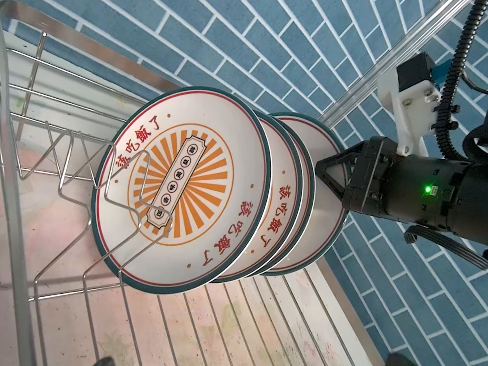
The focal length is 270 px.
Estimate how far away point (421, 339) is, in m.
0.584
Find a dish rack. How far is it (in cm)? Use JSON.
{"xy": [210, 337], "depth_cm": 30.1}
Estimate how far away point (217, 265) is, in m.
0.219
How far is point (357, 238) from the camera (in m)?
0.686
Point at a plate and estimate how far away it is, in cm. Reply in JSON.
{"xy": [199, 133], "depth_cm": 26.7}
